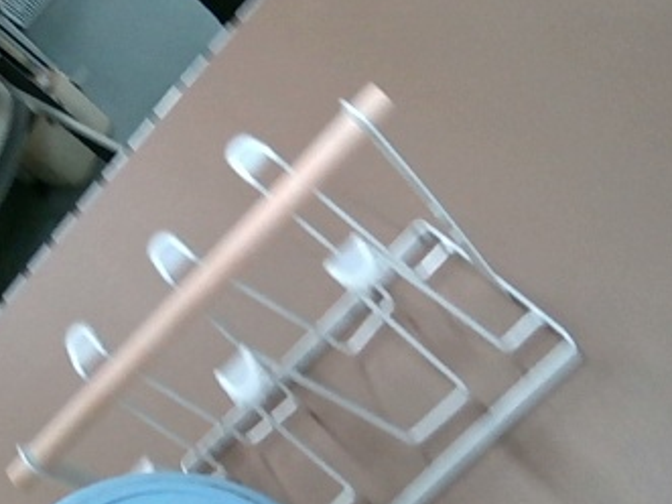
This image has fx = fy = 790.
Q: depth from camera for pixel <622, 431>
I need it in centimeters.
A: The depth of pixel <622, 431> is 40.1 centimeters.
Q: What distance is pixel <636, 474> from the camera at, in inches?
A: The estimated depth of pixel <636, 474> from the camera is 15.3 inches.
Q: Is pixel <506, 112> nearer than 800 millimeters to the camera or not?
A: Yes.
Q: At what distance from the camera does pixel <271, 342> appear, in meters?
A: The range from the camera to pixel <271, 342> is 0.539 meters.
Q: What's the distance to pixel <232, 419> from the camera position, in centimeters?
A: From the viewpoint of this photo, pixel <232, 419> is 51.8 centimeters away.
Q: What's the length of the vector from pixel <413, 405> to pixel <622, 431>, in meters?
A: Taking depth into account, pixel <413, 405> and pixel <622, 431> are 0.113 meters apart.
